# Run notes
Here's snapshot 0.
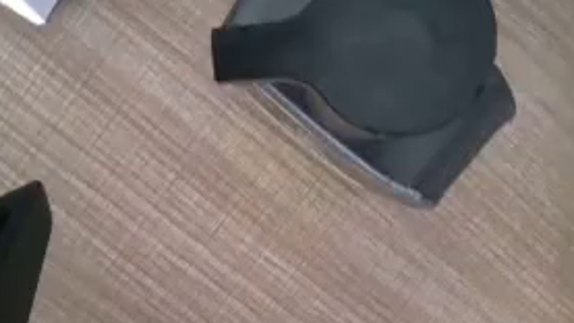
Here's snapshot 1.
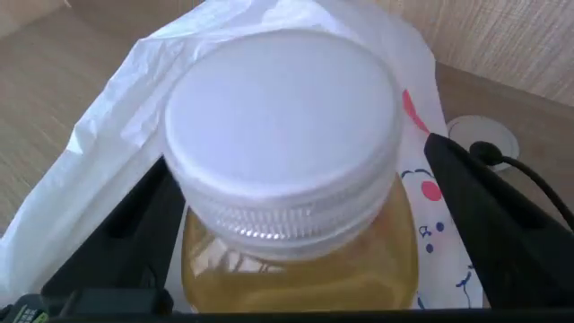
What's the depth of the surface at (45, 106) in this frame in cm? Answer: 31.9 cm from the camera.
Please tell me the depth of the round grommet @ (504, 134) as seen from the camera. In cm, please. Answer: 24.9 cm.
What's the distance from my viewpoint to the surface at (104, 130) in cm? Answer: That's 20.2 cm.
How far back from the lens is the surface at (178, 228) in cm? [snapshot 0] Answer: Around 24.3 cm.
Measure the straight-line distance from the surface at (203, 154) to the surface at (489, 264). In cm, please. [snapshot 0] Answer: Estimated: 11.1 cm.
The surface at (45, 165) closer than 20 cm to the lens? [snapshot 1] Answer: No.
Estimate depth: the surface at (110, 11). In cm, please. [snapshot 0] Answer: 24.1 cm from the camera.
